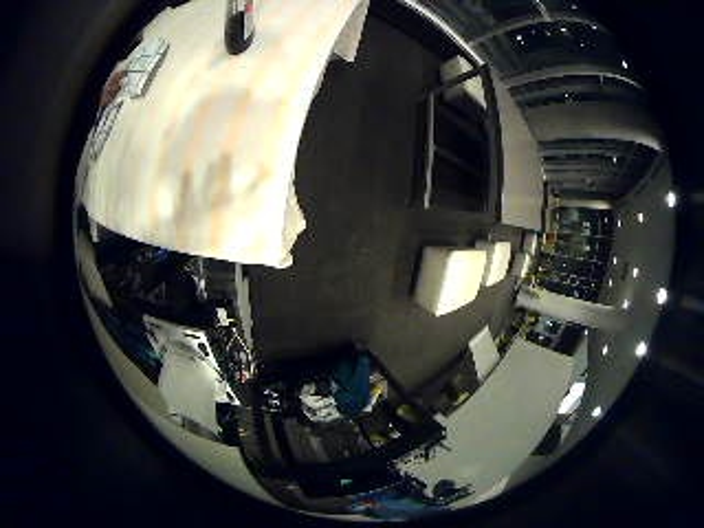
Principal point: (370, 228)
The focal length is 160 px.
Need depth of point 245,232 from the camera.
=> Roughly 20.1 centimetres.
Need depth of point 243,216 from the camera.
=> Roughly 19.8 centimetres.
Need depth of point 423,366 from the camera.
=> Roughly 151.6 centimetres.
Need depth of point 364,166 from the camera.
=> Roughly 98.4 centimetres.
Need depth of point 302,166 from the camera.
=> Roughly 80.6 centimetres.
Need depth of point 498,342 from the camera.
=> Roughly 351.0 centimetres.
